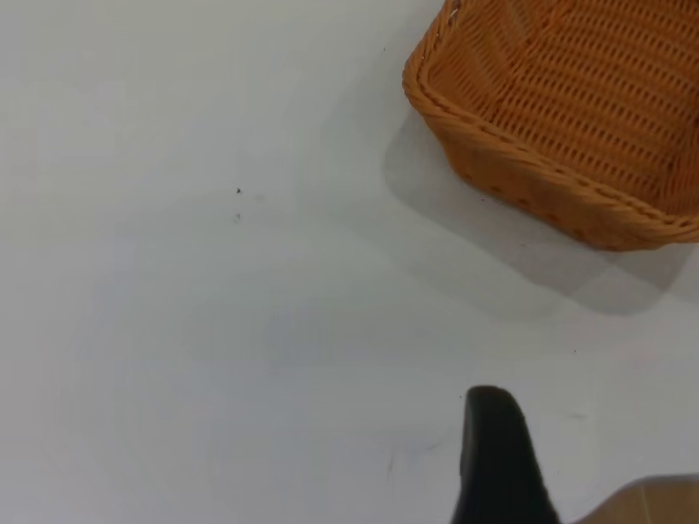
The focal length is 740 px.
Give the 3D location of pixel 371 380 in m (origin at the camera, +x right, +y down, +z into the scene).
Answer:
(0.013, 0.072, 0.447)

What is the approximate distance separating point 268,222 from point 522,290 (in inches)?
6.81

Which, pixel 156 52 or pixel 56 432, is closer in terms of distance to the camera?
pixel 56 432

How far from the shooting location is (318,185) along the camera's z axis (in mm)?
512

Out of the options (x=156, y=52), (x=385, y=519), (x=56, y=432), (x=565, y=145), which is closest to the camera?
(x=385, y=519)

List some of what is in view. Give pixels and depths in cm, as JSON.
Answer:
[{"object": "basket", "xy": [588, 94], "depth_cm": 51.8}]

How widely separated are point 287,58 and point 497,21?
0.161 m

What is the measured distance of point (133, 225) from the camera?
50.4cm

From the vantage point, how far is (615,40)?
0.530 meters

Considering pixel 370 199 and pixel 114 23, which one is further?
pixel 114 23

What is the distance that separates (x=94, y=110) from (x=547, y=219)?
333 mm

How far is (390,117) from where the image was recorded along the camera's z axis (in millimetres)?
535

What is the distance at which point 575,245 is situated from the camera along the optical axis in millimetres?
481

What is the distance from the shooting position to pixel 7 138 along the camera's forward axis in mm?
542

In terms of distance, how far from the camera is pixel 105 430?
1.449ft

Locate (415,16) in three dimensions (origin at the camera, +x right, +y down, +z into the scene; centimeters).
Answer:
(5.1, -19.0, 57.7)

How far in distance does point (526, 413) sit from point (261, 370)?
6.33 inches

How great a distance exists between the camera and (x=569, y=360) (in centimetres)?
44.6
